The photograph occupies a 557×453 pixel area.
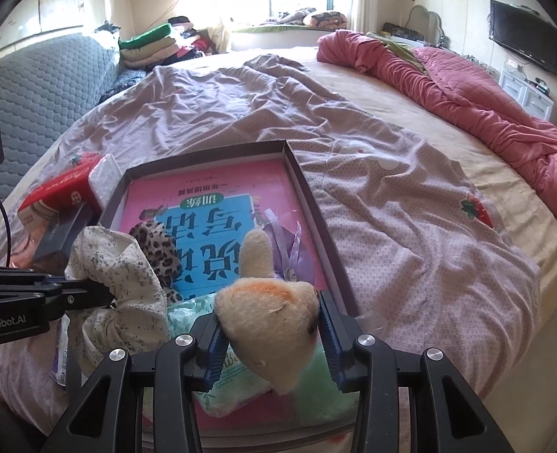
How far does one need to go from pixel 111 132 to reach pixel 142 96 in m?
0.154

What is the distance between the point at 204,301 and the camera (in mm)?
145

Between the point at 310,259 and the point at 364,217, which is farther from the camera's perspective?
the point at 364,217

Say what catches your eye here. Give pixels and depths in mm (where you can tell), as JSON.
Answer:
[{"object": "cream plush rabbit", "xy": [271, 309], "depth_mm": 87}, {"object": "mint tissue pack", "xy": [222, 389], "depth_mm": 102}, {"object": "crumpled pink quilt", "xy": [489, 102]}, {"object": "lilac sheet", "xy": [414, 234], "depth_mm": 210}]

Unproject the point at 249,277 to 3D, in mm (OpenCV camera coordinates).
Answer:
(-14, 24, 111)

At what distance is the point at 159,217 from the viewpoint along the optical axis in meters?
0.239

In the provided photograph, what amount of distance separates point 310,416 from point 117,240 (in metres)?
0.158

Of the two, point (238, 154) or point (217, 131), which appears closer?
point (238, 154)

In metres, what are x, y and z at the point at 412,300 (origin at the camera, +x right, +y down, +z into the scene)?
(0.115, 0.062, 0.168)

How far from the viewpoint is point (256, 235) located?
0.394 ft

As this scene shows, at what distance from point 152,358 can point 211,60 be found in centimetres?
148.0

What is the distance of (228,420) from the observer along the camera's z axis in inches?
4.38

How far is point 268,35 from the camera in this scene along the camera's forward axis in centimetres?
206.6

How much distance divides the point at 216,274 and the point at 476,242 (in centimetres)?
28.4

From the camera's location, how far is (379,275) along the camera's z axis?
0.178 metres

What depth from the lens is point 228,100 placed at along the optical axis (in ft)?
1.650

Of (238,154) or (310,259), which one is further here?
(238,154)

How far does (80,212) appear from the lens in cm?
17.8
